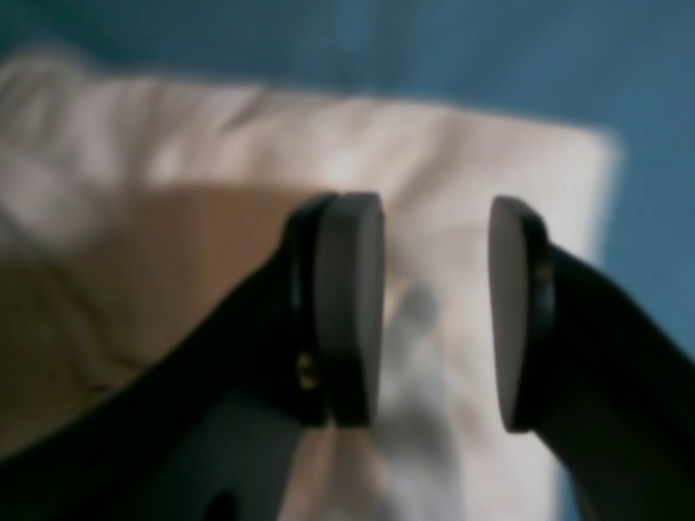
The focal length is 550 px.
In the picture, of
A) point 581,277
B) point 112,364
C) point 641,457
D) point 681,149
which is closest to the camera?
point 641,457

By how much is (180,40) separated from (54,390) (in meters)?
0.132

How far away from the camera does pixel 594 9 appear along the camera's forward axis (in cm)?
16.4

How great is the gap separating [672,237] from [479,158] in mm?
67

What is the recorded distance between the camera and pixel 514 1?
0.170 metres

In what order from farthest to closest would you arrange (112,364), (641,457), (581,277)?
(112,364) > (581,277) > (641,457)

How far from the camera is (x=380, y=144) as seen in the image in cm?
18.0

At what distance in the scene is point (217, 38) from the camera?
20.0cm

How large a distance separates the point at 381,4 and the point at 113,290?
0.441ft

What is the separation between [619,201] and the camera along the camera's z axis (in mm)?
165

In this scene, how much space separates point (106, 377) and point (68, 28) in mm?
127

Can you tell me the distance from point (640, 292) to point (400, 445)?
0.092 m

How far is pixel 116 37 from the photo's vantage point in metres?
0.209

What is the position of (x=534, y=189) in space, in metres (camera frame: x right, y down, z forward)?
(0.060, -0.023, 0.168)

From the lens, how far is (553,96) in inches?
6.66

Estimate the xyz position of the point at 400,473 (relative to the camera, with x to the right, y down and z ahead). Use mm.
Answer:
(18, 68, 174)

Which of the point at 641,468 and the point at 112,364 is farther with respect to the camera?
the point at 112,364

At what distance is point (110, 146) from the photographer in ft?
0.665

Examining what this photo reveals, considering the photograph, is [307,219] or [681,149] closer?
[307,219]

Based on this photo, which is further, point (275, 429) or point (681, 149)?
point (681, 149)

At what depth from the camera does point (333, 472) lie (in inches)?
7.14

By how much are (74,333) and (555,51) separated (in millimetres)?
190

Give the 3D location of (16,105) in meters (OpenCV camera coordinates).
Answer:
(-0.115, -0.055, 0.212)
